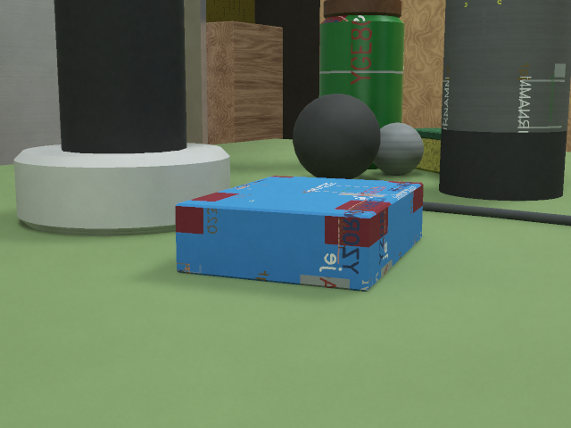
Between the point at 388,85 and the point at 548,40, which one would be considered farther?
the point at 388,85

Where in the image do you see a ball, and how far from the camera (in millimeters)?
[399, 149], 535 millimeters

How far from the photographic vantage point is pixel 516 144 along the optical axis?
1.397 ft

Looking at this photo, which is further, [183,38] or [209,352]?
[183,38]

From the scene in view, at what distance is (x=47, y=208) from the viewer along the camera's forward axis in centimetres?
32.7

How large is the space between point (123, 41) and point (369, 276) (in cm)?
16.9

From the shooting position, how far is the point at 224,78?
291.6 centimetres

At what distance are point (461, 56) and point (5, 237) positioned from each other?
27.4 cm

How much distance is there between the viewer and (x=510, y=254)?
0.291m

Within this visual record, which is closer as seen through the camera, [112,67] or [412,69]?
[112,67]

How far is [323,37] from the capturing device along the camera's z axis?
598 millimetres

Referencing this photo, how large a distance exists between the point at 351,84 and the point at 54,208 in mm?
318

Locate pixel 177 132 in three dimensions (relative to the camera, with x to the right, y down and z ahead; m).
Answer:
(-0.052, -0.040, 0.357)

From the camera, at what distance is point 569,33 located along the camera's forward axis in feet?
1.405

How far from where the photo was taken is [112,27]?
0.330m

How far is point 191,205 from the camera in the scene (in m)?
0.255

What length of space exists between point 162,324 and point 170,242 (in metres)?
0.110

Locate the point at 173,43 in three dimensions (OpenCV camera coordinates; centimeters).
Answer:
(-5.3, -8.1, 34.8)
